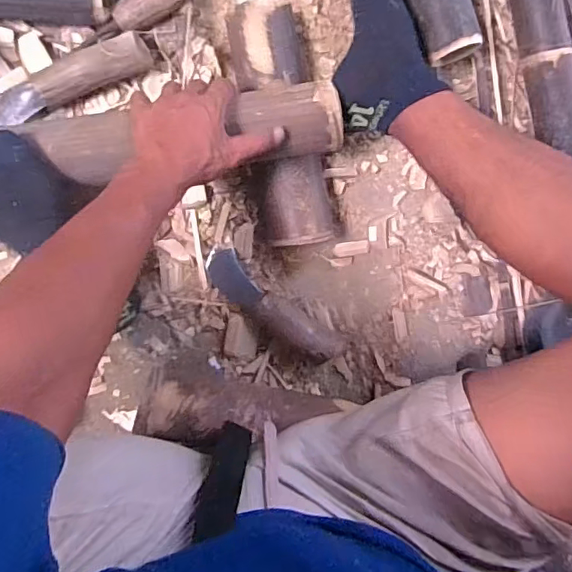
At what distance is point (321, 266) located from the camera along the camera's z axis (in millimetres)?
658

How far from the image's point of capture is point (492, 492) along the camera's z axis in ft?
1.325

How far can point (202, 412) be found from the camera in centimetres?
58.5

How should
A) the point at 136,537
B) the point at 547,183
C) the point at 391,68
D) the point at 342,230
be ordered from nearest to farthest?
the point at 136,537 < the point at 547,183 < the point at 391,68 < the point at 342,230

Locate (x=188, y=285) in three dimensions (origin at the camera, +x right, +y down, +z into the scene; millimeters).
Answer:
(-119, -3, 637)

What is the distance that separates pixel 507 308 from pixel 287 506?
405 millimetres

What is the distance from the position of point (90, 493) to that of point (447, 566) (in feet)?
0.906

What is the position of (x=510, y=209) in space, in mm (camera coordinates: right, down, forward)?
(202, -69, 449)

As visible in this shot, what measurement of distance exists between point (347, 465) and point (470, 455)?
0.349 ft

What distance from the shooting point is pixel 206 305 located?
64.0 centimetres

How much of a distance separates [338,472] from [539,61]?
52.8 cm

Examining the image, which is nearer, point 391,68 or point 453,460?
point 453,460

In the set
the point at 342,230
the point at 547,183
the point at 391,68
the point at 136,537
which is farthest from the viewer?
the point at 342,230

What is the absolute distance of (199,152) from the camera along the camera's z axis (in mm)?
468

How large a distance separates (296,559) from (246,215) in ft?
1.194

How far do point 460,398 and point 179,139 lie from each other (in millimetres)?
337

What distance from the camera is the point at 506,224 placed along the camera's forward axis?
455 millimetres

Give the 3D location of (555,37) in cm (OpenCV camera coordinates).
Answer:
(33.1, -30.4, 59.3)

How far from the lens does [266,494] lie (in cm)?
43.4

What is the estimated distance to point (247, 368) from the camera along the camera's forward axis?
0.653 metres

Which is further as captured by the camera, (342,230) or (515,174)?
(342,230)

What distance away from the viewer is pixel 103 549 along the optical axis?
36.9 cm

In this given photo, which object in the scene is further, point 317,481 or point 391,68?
point 391,68
